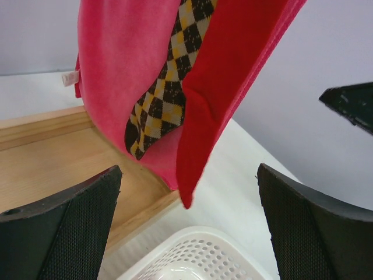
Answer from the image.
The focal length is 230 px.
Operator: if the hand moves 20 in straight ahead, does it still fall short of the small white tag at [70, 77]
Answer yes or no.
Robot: No.
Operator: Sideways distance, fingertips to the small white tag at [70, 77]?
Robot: Best guess: 18.9 cm left.
